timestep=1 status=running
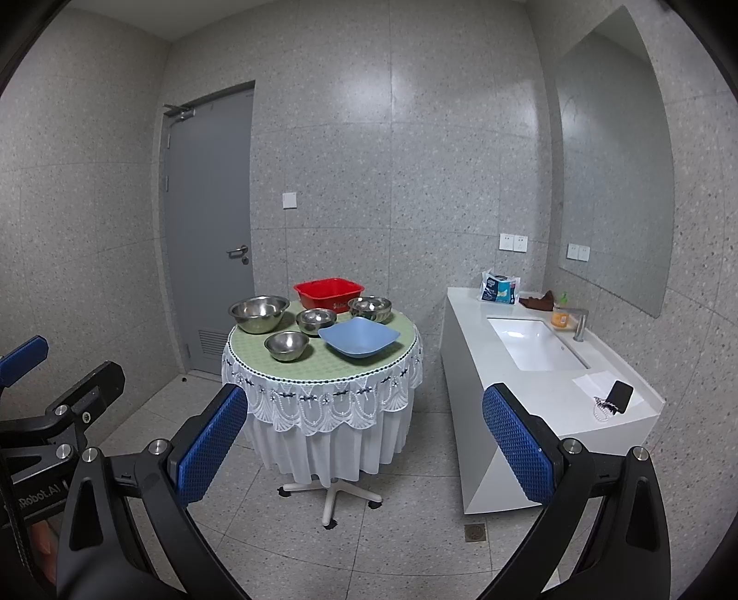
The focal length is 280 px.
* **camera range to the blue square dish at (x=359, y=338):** 74.0cm.
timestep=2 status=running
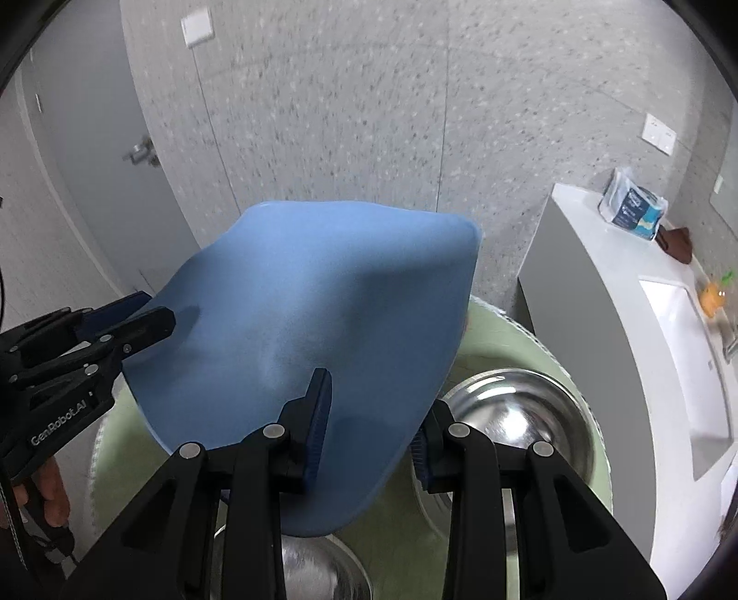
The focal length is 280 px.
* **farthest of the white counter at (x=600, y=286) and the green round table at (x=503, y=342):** The white counter.
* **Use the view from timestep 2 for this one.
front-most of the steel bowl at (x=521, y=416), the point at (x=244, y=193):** The steel bowl at (x=521, y=416).
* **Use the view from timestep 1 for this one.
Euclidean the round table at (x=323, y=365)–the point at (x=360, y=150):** 117.9cm.
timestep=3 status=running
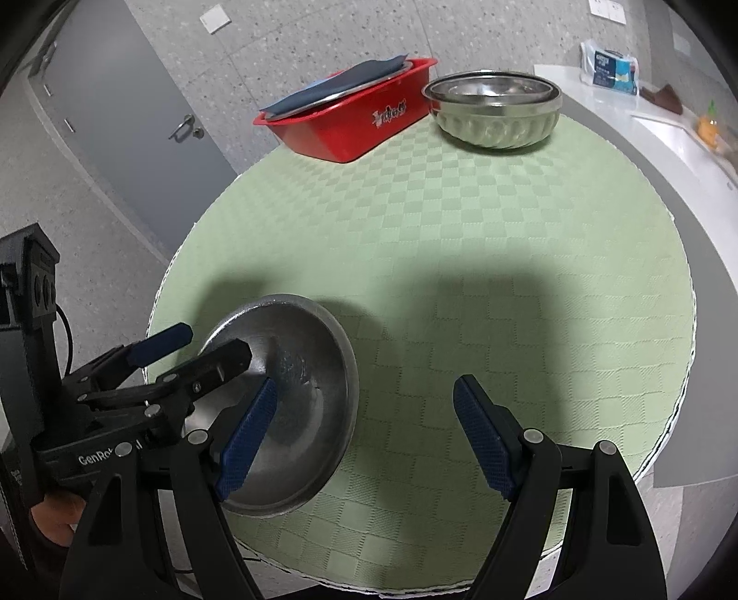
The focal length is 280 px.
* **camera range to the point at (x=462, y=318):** 16.0cm.
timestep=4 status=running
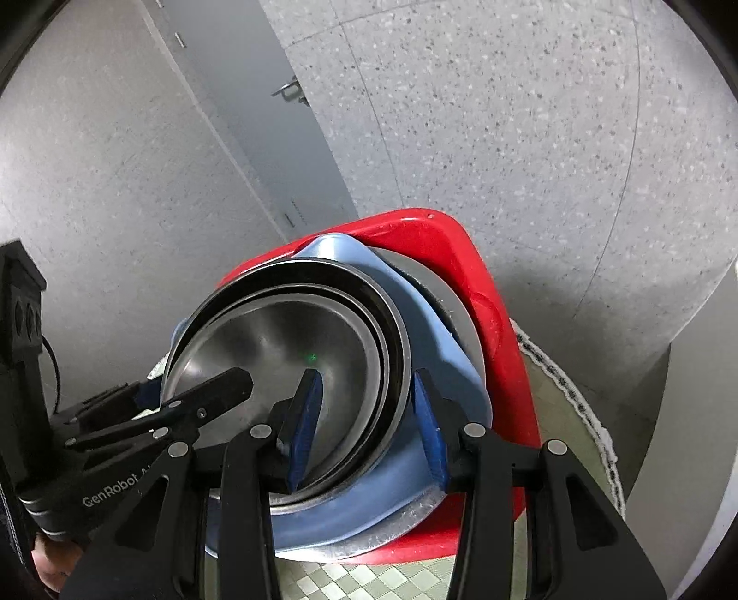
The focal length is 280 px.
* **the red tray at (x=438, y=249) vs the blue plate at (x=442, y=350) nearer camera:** The blue plate.
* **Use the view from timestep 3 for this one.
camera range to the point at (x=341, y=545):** 11.3cm.
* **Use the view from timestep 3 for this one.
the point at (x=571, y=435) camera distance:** 10.5cm.
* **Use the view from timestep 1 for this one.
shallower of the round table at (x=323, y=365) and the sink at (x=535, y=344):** The round table.
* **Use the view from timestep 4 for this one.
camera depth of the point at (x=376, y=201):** 91.8cm.
